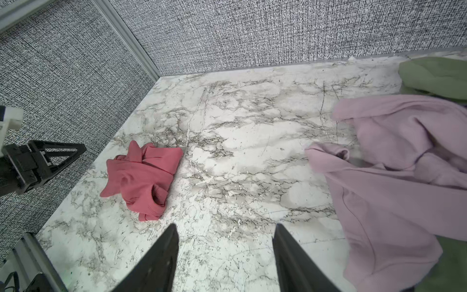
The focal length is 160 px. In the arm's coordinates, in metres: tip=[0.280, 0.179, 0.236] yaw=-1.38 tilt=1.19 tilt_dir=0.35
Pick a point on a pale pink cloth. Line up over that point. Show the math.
Pale pink cloth: pixel (392, 164)
Spot straight below the gripper: (277, 266)
Gap right in the image ≈ 0.184 m
Gap up in the image ≈ 0.097 m
Image right, in the arm's axes = (cos(yaw), sin(yaw)) = (cos(-1.38), sin(-1.38)) = (0.190, -0.982)
Image up, in the arm's axes = (-sin(yaw), cos(yaw)) = (0.982, 0.190)
Move = gap right × image right + gap up × image up = 0.184 × (0.190, -0.982) + 0.097 × (0.982, 0.190) = (0.130, -0.162) m
Target = tip + move = (0.280, 0.179) + (0.130, -0.162) = (0.410, 0.017) m
Distance to move = √(0.130² + (-0.162)²) = 0.208 m
Lined up before moving (within 0.02 m)? 0.208 ≥ 0.02, so no
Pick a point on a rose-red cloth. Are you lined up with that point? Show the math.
Rose-red cloth: pixel (144, 177)
Spot straight below the gripper: (277, 266)
Gap right in the image ≈ -0.273 m
Gap up in the image ≈ 0.169 m
Image right, in the arm's axes = (cos(yaw), sin(yaw)) = (cos(-1.38), sin(-1.38)) = (0.190, -0.982)
Image up, in the arm's axes = (-sin(yaw), cos(yaw)) = (0.982, 0.190)
Move = gap right × image right + gap up × image up = -0.273 × (0.190, -0.982) + 0.169 × (0.982, 0.190) = (0.114, 0.300) m
Target = tip + move = (0.280, 0.179) + (0.114, 0.300) = (0.394, 0.479) m
Distance to move = √(0.114² + 0.300²) = 0.321 m
Lined up (within 0.02 m)? 0.321 ≥ 0.02, so no
